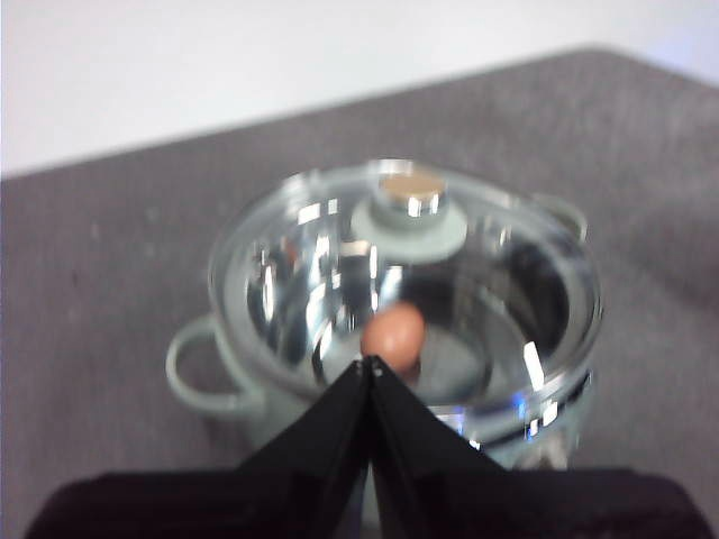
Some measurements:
The camera depth at point column 133, row 273 is 53.9 cm.
In this photo, of point column 400, row 481 and point column 476, row 354, the one closer to the camera is point column 400, row 481.
Measured from the camera, point column 582, row 316 is 28.6 cm away.
A string stretched from point column 207, row 199 to point column 133, row 273 would measure 14.4 cm.
Measured from the camera, point column 207, row 199 is 64.0 cm away.
Point column 640, row 30 is at a depth of 105.5 cm.
Straight-line distance, point column 119, row 212 to point column 640, row 30: 105.5 cm.
The distance from the camera to point column 119, row 212 is 62.3 cm.
